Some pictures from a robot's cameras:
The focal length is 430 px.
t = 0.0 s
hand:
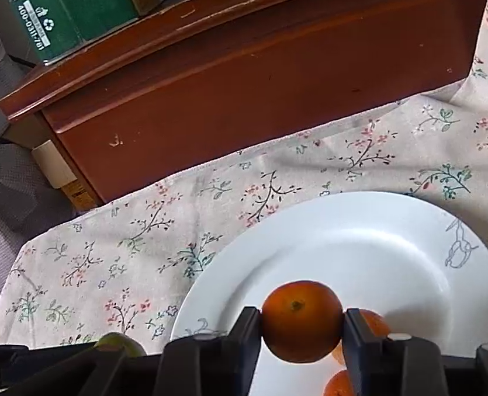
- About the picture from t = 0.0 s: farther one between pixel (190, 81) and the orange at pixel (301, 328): pixel (190, 81)
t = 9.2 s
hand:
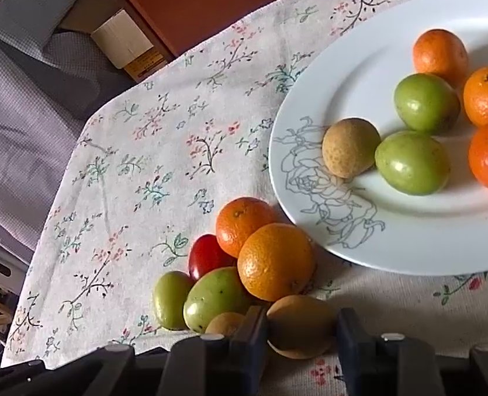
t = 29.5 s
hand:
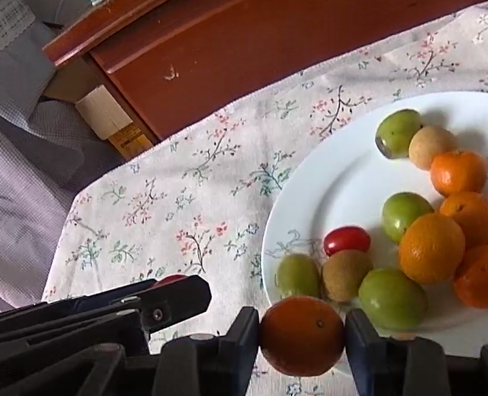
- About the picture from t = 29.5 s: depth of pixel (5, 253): 0.626m
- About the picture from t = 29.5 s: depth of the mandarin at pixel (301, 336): 0.123m
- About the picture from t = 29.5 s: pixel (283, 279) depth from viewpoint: 0.231m
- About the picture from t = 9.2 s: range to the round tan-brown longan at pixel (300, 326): 0.138m
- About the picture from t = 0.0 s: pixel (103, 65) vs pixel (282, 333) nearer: pixel (282, 333)
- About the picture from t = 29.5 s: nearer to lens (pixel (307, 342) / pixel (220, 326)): pixel (307, 342)
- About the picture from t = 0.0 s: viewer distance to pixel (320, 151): 0.383m
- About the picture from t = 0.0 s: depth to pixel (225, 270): 0.306m
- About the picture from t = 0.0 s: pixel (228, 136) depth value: 0.408m
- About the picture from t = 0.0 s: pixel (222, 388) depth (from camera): 0.096m
